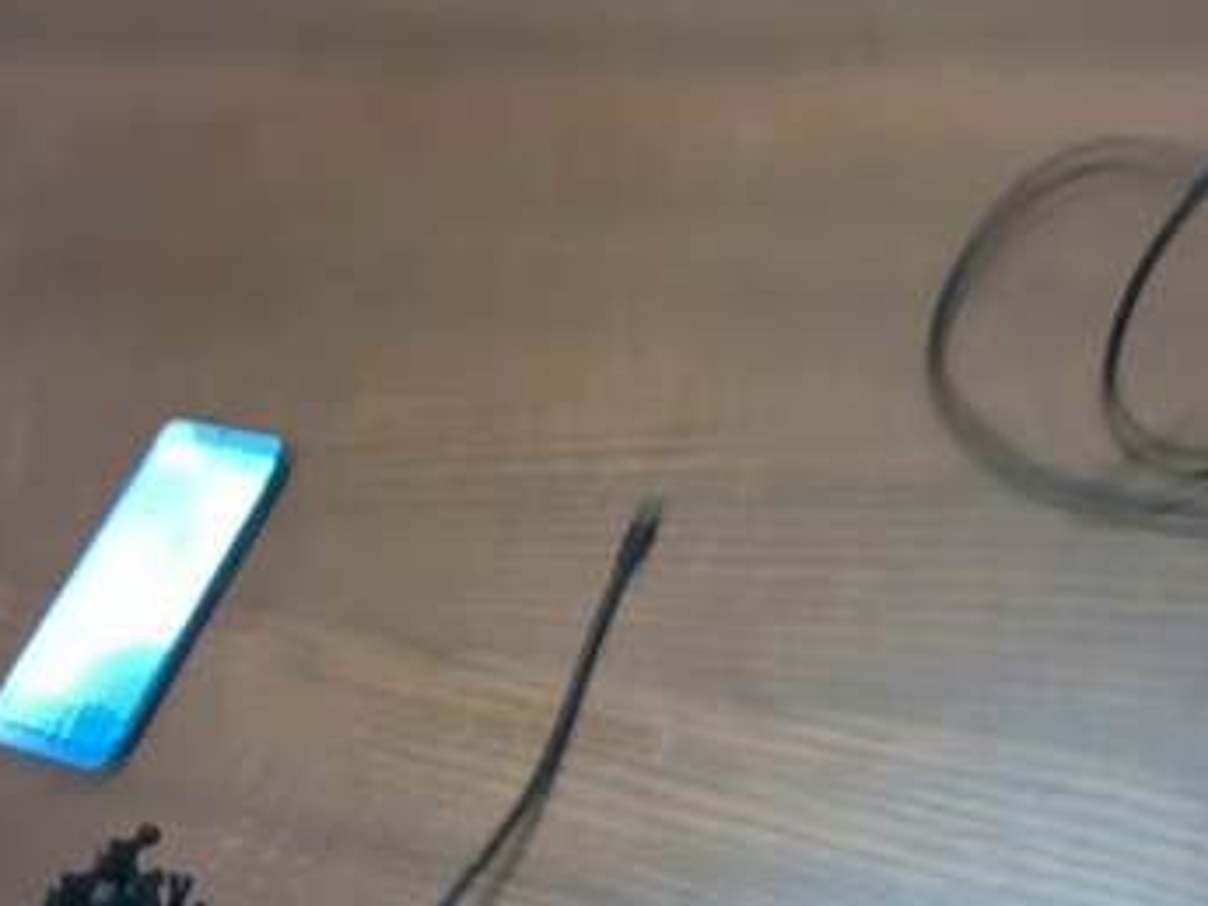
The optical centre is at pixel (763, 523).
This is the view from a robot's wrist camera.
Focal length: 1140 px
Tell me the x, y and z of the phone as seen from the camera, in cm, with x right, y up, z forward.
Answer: -29.0, -7.5, 47.8
